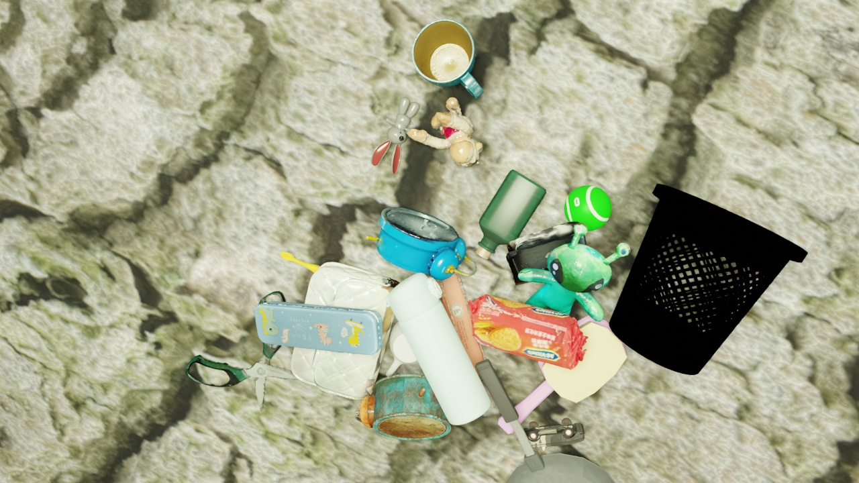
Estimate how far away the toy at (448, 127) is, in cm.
89.6
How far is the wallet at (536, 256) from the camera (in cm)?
88.2
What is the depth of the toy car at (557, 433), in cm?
92.3
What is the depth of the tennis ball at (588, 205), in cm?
87.3
